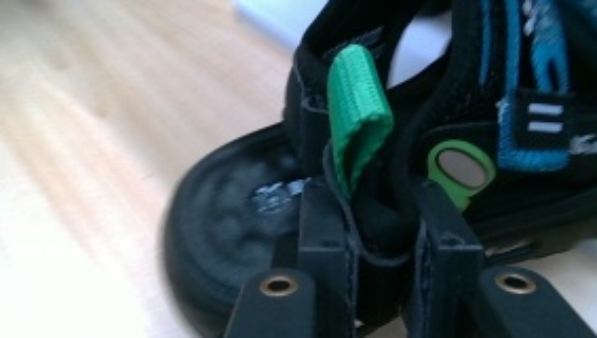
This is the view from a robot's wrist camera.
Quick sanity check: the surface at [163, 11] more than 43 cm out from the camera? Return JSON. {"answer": false}
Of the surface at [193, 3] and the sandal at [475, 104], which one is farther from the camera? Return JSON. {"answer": "surface at [193, 3]"}
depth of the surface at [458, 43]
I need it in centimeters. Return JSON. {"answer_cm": 8.8}
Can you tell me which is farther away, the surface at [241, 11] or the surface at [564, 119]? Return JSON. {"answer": "surface at [241, 11]"}
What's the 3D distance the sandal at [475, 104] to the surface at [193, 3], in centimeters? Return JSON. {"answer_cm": 22.1}
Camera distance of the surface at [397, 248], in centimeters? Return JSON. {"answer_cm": 8.3}
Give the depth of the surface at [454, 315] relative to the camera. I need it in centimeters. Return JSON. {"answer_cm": 7.2}
